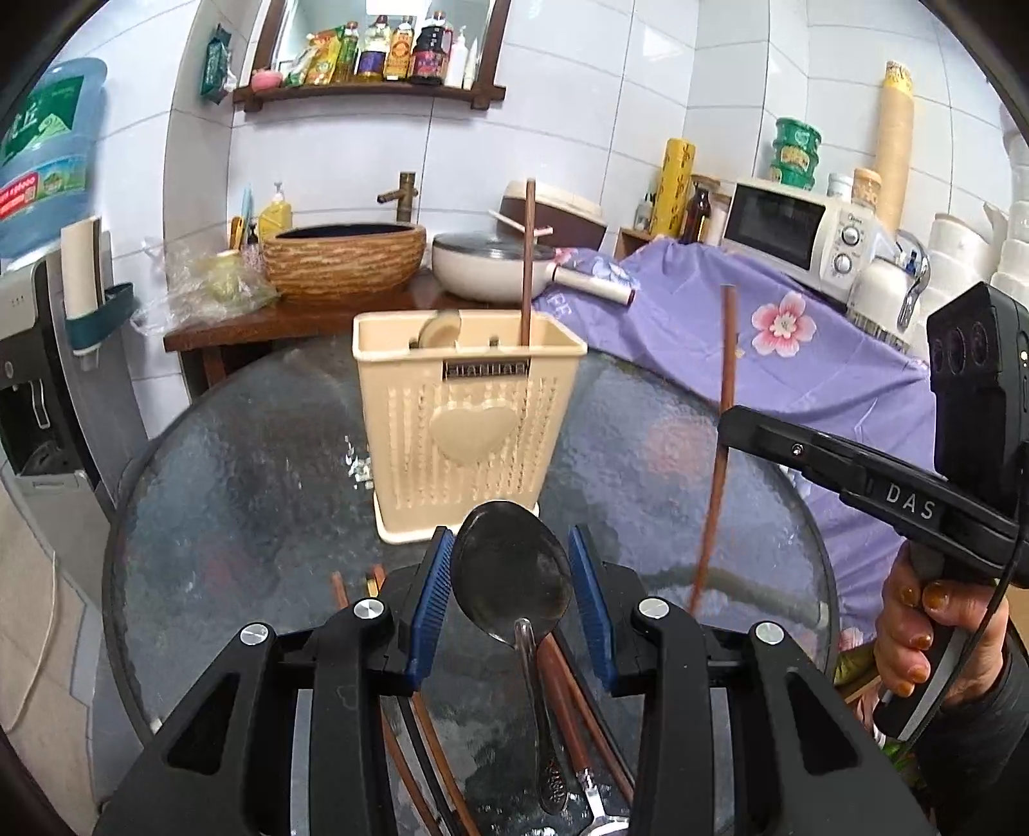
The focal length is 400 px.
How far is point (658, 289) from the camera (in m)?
0.95
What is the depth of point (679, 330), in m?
0.81
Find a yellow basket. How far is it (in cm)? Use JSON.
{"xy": [462, 425], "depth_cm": 24.2}
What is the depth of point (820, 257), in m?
0.64
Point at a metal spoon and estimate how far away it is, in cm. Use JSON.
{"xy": [509, 567], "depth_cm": 11.4}
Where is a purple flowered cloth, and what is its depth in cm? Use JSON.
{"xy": [805, 367], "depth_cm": 63.3}
